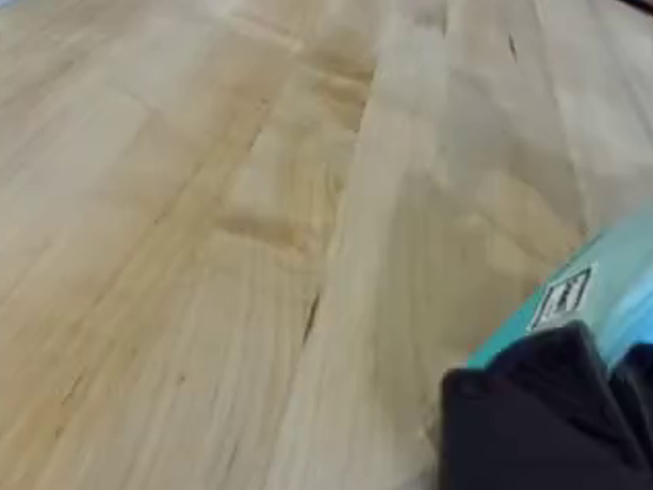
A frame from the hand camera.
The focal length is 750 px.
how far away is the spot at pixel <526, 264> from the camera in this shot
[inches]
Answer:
Its depth is about 14.0 in.
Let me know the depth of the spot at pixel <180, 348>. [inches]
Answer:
9.9 in, roughly.
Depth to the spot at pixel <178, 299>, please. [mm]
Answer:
Roughly 268 mm.
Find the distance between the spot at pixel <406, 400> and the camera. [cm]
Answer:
26.2 cm, roughly.
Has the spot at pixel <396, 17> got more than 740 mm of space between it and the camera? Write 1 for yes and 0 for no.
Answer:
0
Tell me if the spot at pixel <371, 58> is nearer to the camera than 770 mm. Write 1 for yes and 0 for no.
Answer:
1
